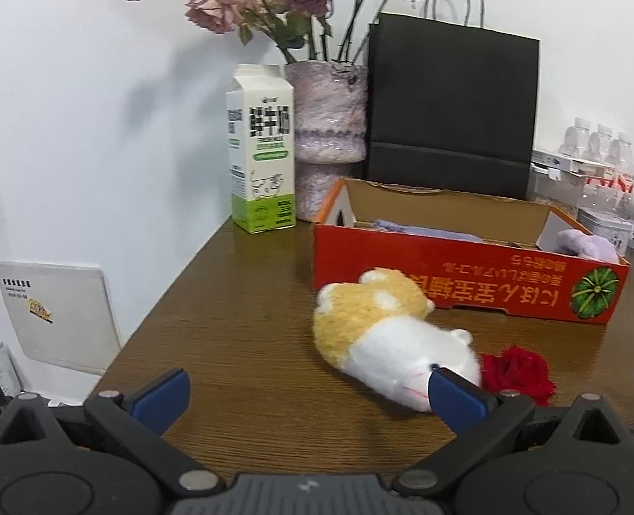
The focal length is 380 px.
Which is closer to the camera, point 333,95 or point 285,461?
point 285,461

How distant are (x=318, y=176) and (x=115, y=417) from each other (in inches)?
19.20

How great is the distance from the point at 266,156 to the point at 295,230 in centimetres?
11.1

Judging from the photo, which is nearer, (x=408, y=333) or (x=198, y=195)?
(x=408, y=333)

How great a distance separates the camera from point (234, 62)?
579 millimetres

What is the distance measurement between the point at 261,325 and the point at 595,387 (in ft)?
0.938

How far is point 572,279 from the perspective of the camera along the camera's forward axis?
0.296 metres

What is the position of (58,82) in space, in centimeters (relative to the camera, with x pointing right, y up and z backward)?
(-53.8, 37.9, -58.6)

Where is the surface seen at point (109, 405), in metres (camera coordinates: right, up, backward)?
(-0.054, -0.038, -0.081)

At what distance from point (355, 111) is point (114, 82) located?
0.472 metres

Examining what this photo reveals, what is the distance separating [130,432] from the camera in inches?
2.76

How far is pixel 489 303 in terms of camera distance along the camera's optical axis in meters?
0.324

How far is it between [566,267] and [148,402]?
345 millimetres

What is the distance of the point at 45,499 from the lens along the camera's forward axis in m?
0.040

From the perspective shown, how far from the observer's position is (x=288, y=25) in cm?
44.7

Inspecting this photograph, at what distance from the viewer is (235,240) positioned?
48.6 cm

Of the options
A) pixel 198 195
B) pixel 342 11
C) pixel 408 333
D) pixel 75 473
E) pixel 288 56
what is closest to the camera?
pixel 75 473

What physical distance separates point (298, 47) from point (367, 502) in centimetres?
52.4

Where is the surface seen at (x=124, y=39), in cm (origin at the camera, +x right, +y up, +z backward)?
(-36.2, 42.2, -55.9)

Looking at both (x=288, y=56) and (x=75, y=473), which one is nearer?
(x=75, y=473)

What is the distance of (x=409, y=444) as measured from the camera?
19.3cm

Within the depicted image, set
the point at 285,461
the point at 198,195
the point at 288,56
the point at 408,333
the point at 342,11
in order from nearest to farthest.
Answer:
the point at 285,461 → the point at 408,333 → the point at 288,56 → the point at 342,11 → the point at 198,195

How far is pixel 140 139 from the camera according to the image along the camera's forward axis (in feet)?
2.089
